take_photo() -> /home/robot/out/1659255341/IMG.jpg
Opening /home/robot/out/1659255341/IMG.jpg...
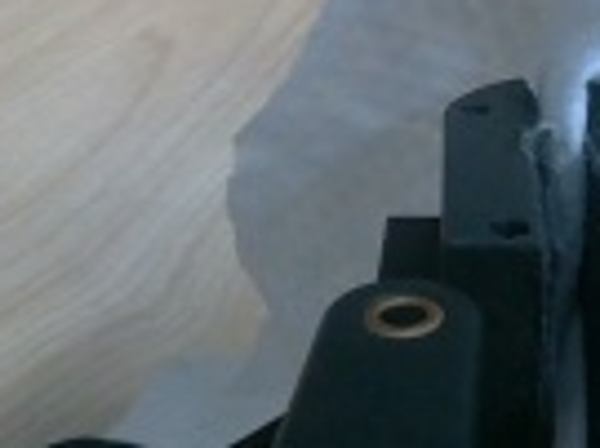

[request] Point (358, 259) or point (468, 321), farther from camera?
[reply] point (358, 259)
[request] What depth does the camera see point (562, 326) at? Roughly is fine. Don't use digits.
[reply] nine centimetres
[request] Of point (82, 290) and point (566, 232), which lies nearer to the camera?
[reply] point (566, 232)
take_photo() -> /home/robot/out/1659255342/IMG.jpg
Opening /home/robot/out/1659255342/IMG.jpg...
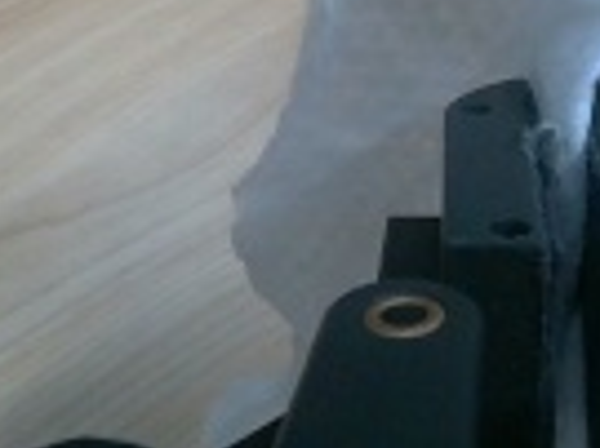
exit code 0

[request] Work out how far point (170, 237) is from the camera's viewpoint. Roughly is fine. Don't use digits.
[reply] twenty-one centimetres
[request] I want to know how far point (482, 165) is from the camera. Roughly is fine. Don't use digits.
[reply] nine centimetres
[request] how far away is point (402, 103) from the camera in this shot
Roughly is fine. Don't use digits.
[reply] twelve centimetres
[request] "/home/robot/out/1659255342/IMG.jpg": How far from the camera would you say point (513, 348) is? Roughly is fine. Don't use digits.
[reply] eight centimetres
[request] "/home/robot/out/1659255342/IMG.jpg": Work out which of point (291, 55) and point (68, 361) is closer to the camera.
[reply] point (68, 361)
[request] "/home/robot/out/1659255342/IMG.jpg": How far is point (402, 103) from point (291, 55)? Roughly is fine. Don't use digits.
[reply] twelve centimetres
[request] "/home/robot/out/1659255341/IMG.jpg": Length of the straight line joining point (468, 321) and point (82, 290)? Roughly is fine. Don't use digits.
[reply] fourteen centimetres
